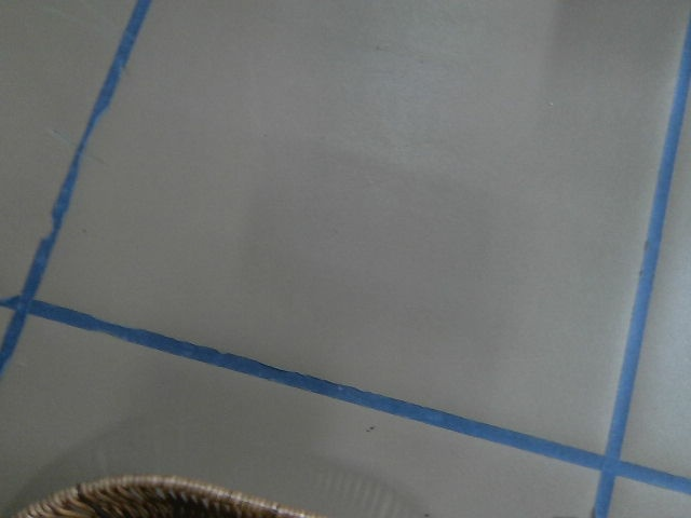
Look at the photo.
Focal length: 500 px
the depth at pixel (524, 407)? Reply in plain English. 0.332 metres.
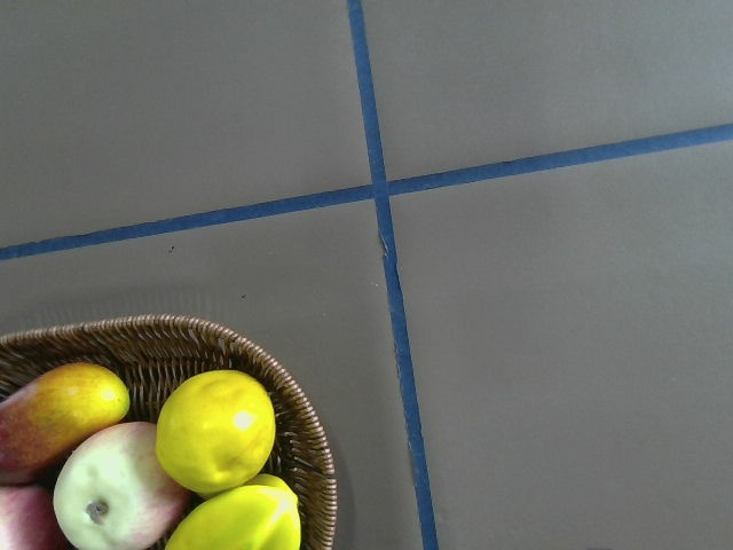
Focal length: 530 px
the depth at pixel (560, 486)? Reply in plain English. 0.353 metres.
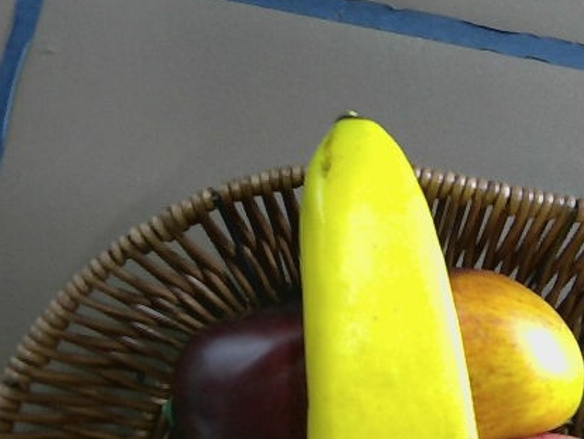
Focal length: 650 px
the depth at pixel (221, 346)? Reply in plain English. 0.184 metres.
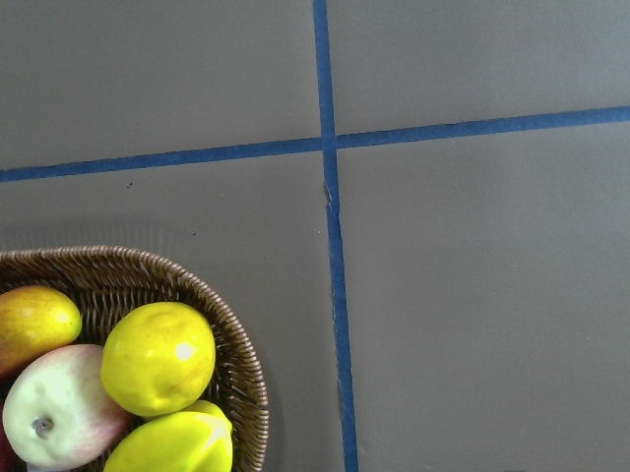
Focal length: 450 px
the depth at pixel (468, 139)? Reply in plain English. 0.324 metres.
